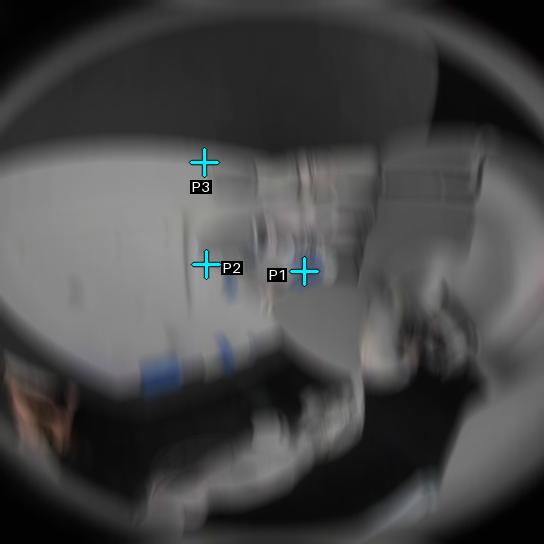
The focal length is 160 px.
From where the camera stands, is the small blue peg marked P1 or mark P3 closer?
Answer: mark P3
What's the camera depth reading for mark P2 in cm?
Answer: 14.8 cm
